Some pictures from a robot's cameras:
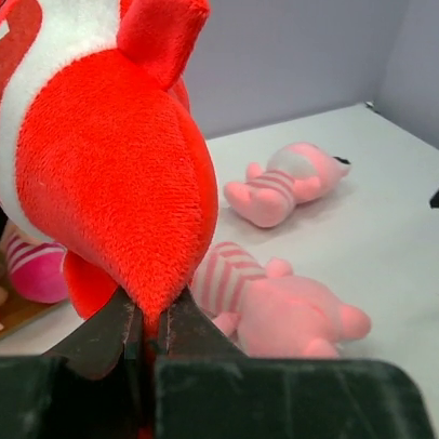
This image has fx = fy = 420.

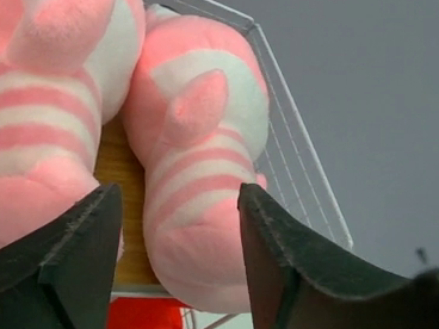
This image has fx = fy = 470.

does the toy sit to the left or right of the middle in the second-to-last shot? right
